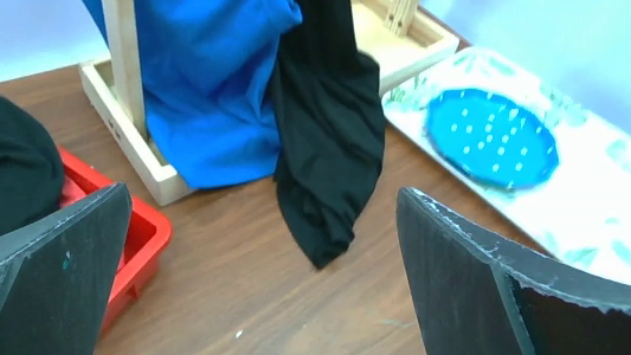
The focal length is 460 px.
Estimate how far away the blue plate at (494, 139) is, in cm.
61.9
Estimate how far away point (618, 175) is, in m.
0.675
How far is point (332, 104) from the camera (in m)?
0.600
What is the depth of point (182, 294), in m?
0.477
